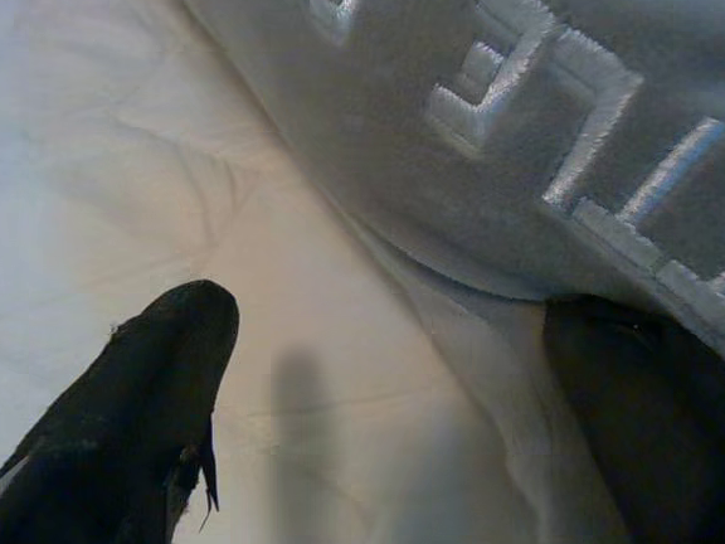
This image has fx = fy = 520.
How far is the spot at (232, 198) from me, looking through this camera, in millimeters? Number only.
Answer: 206
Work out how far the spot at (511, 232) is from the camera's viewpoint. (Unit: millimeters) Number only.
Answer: 88
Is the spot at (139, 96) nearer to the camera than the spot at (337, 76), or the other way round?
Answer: spot at (337, 76)
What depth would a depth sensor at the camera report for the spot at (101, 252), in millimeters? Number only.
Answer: 204
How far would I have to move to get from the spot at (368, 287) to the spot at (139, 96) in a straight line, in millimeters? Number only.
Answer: 157
